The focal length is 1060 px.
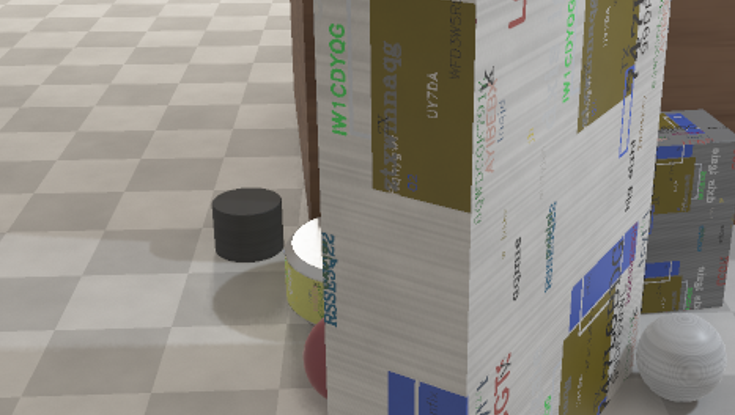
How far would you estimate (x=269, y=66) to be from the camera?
3.135 ft

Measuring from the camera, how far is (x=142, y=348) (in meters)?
0.527

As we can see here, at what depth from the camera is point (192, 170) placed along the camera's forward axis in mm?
734

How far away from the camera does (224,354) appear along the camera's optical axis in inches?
20.46

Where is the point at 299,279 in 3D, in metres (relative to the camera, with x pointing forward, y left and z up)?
(0.532, 0.034, -0.036)

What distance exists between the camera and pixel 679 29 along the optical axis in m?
0.584

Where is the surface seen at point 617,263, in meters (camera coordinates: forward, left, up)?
(0.440, -0.105, -0.024)

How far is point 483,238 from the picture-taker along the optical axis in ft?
1.051

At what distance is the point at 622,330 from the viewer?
0.468 meters

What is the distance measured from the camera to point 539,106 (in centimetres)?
33.4

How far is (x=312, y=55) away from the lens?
0.574m

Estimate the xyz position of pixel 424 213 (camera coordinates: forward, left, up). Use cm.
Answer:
(31.9, -1.7, -0.2)
